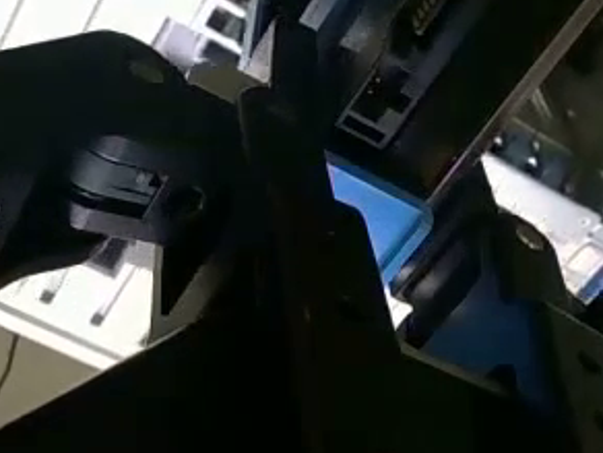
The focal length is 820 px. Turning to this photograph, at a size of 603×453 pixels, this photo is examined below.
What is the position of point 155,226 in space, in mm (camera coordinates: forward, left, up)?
(105, 18, 0)

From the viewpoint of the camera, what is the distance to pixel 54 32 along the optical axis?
1.581ft

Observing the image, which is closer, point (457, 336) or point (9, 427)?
point (9, 427)

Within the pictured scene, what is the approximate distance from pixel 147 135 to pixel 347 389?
0.042 metres

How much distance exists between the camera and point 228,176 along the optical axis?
4.11 inches

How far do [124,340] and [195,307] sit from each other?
0.546m

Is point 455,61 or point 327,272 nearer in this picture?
point 327,272

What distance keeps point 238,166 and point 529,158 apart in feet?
0.867

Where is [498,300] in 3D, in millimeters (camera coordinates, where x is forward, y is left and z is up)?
(106, -26, -9)

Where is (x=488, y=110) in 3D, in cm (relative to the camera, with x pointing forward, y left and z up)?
(12.5, -2.9, 1.8)

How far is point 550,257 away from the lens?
11.9 centimetres

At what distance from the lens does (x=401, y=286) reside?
13.3 cm

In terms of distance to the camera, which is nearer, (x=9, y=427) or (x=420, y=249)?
(x=9, y=427)

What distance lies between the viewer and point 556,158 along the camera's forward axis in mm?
357

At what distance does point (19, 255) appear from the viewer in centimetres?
9.5

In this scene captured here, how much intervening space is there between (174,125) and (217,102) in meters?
0.012

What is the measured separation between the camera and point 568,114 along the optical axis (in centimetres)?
39.5

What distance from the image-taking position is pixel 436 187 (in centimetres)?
13.1

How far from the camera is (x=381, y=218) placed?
12.1 cm

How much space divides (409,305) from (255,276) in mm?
51

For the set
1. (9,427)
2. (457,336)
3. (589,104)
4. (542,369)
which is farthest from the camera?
(589,104)

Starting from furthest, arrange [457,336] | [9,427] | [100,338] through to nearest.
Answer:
[100,338] > [457,336] > [9,427]
